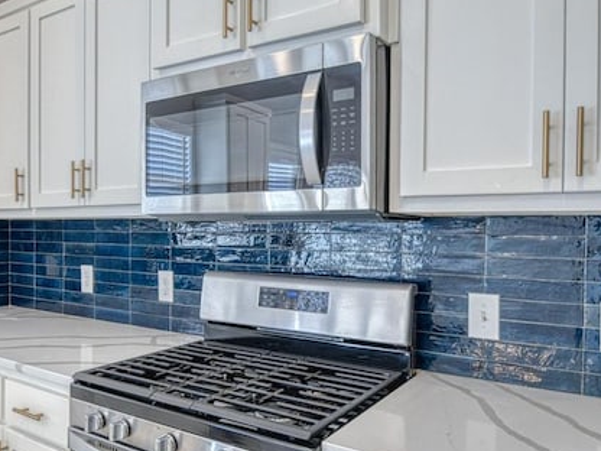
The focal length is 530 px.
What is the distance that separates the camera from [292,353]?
1654mm

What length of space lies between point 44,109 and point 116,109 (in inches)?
16.3

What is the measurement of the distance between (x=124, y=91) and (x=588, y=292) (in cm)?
149

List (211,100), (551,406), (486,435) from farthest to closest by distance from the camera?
(211,100)
(551,406)
(486,435)

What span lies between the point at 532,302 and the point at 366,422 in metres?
0.58

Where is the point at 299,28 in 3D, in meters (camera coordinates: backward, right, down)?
(-1.37, 0.00, -0.51)

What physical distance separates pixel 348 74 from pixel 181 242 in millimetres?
1014

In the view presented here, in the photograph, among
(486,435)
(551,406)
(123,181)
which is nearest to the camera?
(486,435)

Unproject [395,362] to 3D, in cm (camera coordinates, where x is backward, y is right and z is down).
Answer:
(-150, 26, 38)

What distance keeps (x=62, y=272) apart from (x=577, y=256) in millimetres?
2043

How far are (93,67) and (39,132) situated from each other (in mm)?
384

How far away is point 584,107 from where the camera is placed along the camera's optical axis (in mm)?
1115

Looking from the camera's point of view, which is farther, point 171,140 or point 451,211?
point 171,140

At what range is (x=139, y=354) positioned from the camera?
5.44 feet

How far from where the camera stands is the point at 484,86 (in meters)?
1.21

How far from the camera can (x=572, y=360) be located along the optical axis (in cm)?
138

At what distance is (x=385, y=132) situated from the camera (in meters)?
1.31

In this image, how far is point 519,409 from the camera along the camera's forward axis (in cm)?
124

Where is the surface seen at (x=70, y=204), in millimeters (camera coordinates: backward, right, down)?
(-1912, -860, -78)

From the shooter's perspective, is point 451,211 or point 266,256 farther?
point 266,256

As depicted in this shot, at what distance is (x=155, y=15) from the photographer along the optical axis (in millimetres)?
1625

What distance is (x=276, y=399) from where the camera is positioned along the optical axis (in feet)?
4.03

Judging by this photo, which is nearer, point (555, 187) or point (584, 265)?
point (555, 187)
